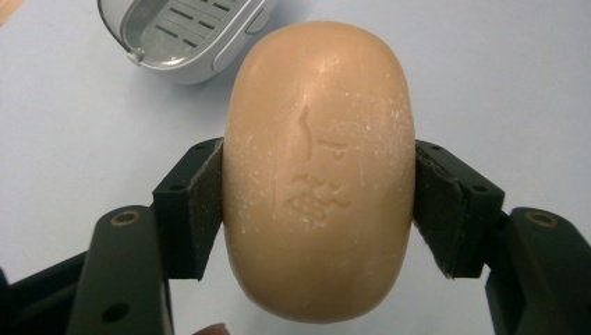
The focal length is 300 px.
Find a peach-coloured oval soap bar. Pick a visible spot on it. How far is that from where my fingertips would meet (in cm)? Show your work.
Where the fingertips would meet: at (309, 154), depth ≈ 10.8 cm
Peach-coloured oval soap bar: at (318, 170), depth ≈ 7.4 cm
Ahead = object depth - fingertip depth = 7.4 - 10.8 = -3.4 cm
Right of the fingertips ≈ 0.1 cm
Down from the fingertips ≈ 0.5 cm
Total distance = √(ahead² + right² + down²) = √((-3.4)² + 0.1² + 0.5²) = 3.4 cm
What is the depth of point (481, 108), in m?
0.221
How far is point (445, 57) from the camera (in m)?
0.229
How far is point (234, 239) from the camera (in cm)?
8.3
